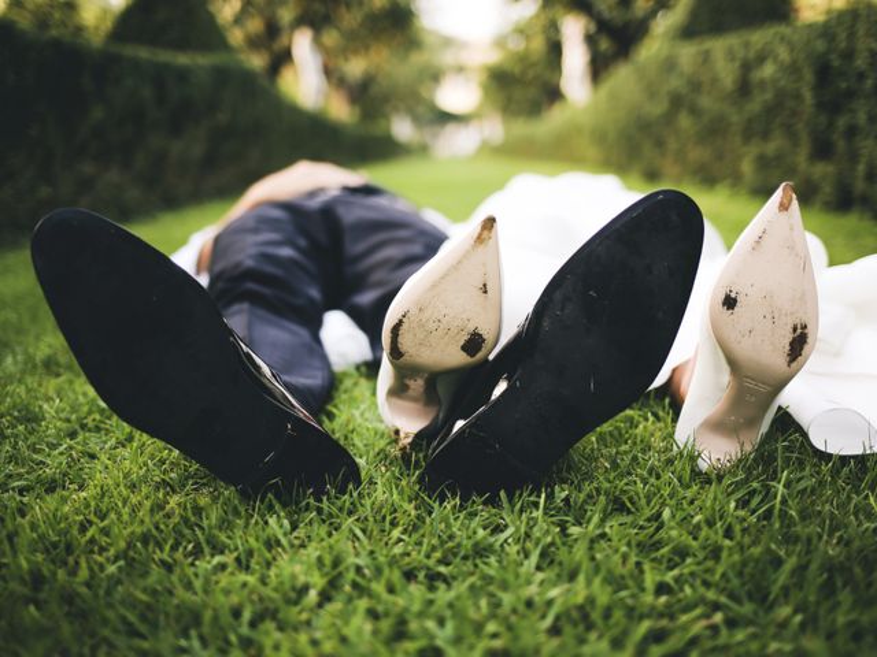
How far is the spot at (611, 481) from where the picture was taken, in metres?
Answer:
0.511 m
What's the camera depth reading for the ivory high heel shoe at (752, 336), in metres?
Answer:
0.436 m
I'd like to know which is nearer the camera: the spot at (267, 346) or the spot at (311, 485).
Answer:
the spot at (311, 485)
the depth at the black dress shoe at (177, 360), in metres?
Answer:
0.439 m
